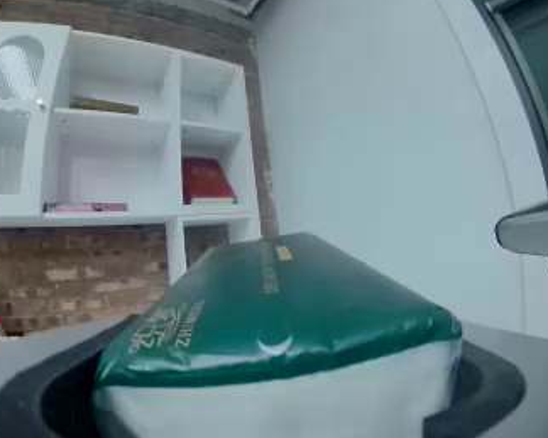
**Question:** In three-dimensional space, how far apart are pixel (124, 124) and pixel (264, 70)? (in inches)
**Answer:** 40.1

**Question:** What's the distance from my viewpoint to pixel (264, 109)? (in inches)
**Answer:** 57.0

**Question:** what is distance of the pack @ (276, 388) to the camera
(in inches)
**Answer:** 2.3

